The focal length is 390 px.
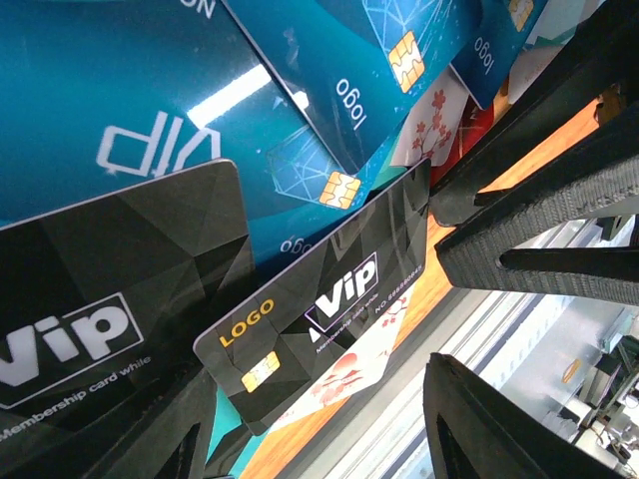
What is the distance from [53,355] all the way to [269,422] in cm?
6.8

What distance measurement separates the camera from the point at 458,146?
0.13m

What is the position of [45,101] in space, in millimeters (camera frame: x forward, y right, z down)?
(53, -37, -19)

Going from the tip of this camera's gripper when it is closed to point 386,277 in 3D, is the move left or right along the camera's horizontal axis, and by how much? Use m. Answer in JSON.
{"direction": "right", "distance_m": 0.023}

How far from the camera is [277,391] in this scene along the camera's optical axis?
0.373ft

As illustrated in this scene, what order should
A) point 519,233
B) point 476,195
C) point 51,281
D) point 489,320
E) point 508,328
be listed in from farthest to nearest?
point 508,328 > point 489,320 > point 476,195 > point 519,233 > point 51,281

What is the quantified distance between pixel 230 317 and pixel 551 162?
82 mm

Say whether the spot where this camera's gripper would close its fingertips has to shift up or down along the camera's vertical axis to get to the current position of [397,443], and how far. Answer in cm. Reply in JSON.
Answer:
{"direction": "down", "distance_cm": 8.1}

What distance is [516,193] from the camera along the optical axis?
93mm

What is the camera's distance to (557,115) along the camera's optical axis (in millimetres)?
111

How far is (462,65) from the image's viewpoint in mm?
101

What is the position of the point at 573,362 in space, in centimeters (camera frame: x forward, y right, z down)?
(45.6, 30.3, 14.9)

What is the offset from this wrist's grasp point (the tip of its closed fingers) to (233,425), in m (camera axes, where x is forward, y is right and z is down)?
(0.022, -0.026, 0.023)

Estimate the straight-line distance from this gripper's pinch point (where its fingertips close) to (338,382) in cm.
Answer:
6.0

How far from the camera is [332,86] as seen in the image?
79 millimetres

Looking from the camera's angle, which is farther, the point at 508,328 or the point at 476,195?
the point at 508,328

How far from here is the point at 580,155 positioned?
0.08 meters

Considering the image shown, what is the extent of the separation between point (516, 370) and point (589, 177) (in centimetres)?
26.7

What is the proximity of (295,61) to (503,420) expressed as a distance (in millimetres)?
72

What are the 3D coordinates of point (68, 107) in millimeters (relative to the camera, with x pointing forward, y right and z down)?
(55, -35, -18)

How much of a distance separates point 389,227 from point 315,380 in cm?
5.5

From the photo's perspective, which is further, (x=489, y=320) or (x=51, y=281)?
(x=489, y=320)

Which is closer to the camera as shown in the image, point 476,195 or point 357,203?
point 357,203

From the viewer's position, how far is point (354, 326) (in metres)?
0.13

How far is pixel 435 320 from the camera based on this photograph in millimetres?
192

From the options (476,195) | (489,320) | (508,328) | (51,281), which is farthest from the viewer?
(508,328)

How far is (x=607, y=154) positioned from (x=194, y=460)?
110 mm
